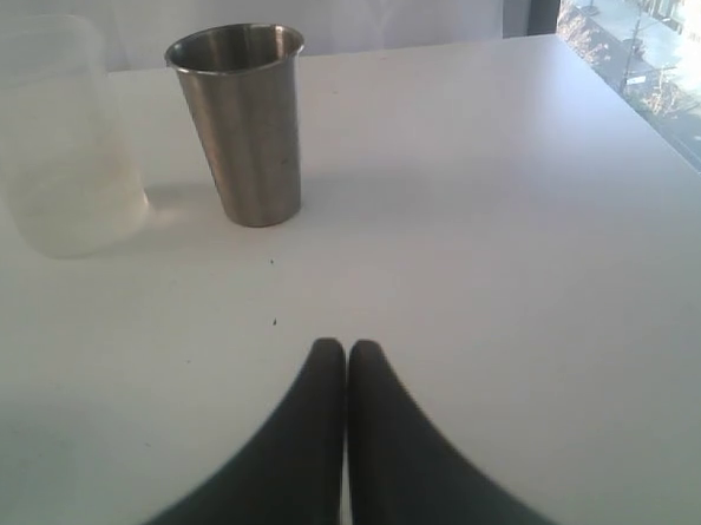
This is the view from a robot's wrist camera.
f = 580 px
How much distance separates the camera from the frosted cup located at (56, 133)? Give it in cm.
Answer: around 36 centimeters
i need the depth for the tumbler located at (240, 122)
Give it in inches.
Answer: around 14 inches
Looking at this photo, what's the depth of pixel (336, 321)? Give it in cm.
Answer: around 35 centimeters
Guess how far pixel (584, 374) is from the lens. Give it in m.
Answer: around 0.30 meters
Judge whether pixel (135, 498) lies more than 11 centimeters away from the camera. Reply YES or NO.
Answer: YES
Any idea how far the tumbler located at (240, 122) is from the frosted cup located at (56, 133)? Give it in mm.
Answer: around 116 millimeters
